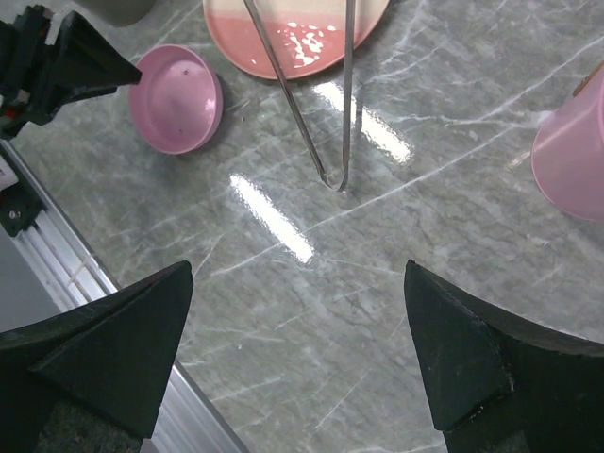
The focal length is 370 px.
<question>Estimate the distance between the fingertips and the plate at 307,28.</question>
<answer>12.0in.</answer>
<question>Sideways, where's the pink cup at 569,142 compared to the fingertips?</question>
<answer>Right: 6.5in.</answer>
<question>Along the gripper's forward direction, how far do the fingertips have left to the pink cup at 569,142?</question>
<answer>4.2in.</answer>
